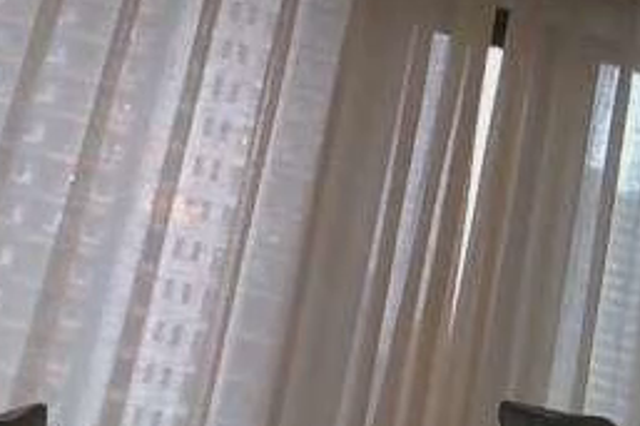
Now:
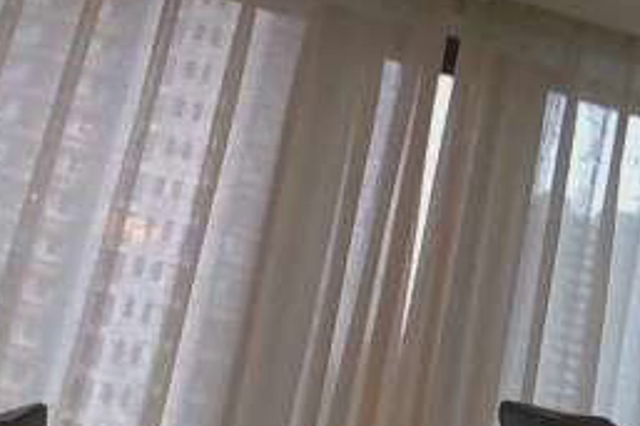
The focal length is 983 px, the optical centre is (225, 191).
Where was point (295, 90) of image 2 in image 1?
[341, 66]
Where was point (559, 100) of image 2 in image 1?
[612, 72]
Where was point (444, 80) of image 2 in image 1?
[494, 54]
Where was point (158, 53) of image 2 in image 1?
[201, 32]
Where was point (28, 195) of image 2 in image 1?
[69, 178]
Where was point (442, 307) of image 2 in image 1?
[493, 284]
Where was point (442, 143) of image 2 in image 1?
[491, 118]
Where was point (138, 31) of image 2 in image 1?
[180, 10]
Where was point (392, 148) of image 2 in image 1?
[440, 123]
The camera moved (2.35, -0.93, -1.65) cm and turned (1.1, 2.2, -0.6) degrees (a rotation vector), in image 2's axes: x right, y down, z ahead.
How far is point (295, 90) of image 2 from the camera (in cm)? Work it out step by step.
Match in image 1: (341, 66)
Lens distortion: small
With the camera's turn undone = (341, 66) rotated by (-1.1, -2.2, 0.6) degrees = (304, 87)
Shift in x = 304 - 295 = 9 px, too small to triangulate
Estimated depth: about 253.4 cm
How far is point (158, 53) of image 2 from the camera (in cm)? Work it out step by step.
Match in image 1: (201, 32)
Lens distortion: small
With the camera's turn undone = (201, 32) rotated by (-1.1, -2.2, 0.6) degrees = (165, 51)
Shift in x = 165 - 158 = 7 px, too small to triangulate
Estimated depth: about 248.9 cm
